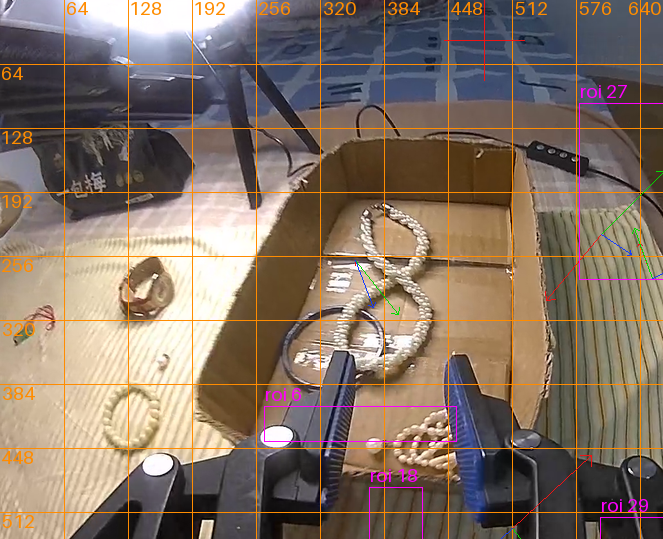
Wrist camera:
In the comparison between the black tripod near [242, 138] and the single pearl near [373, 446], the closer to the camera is the single pearl.
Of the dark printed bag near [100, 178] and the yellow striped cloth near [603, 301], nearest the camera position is the yellow striped cloth.
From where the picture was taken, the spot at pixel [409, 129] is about 18 inches away.
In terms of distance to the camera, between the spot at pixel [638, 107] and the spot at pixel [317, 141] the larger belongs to the spot at pixel [638, 107].
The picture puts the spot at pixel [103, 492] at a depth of 9 inches.
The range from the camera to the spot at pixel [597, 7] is 40 inches.
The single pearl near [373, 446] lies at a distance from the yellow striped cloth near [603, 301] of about 8 inches.
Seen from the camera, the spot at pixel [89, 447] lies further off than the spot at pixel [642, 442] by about 4 inches.
